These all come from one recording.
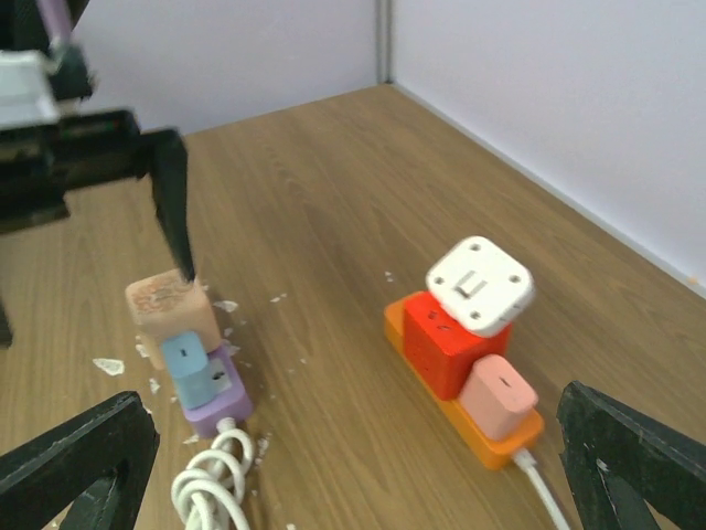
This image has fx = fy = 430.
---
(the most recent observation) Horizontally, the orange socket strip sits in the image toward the right.
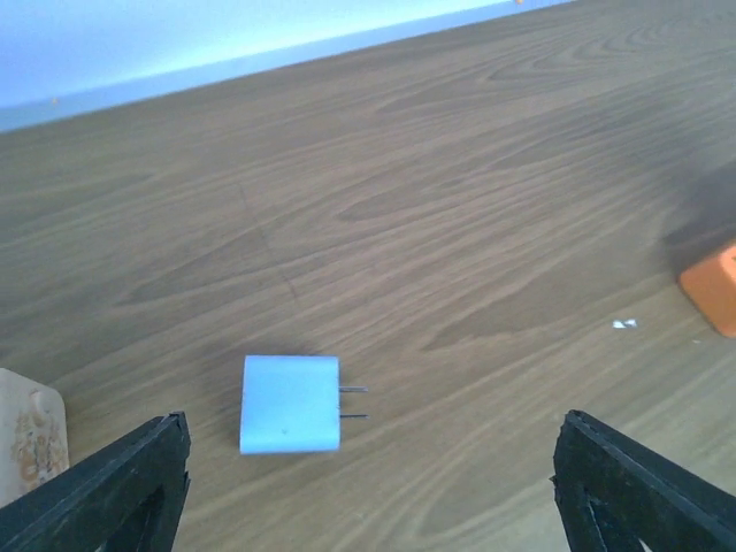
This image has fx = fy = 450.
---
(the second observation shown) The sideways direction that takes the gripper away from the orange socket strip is left.
